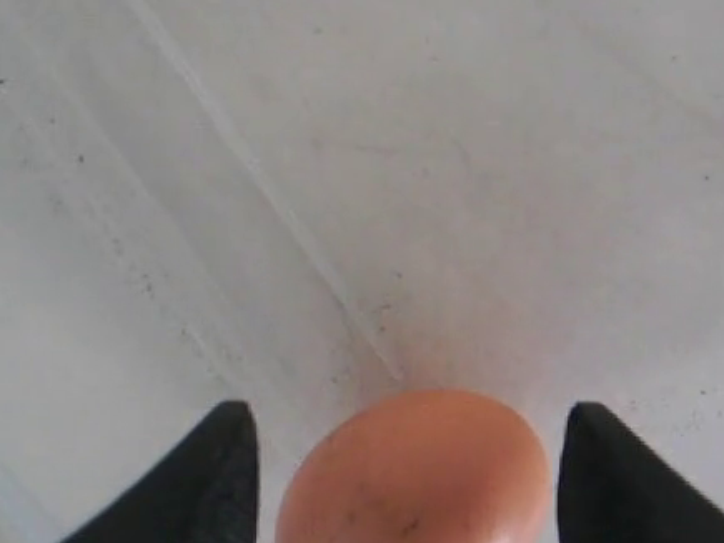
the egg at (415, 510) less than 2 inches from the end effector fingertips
yep
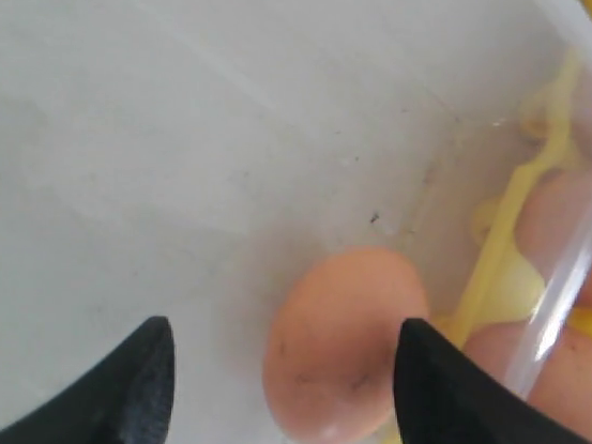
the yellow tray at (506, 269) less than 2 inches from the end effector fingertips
nope
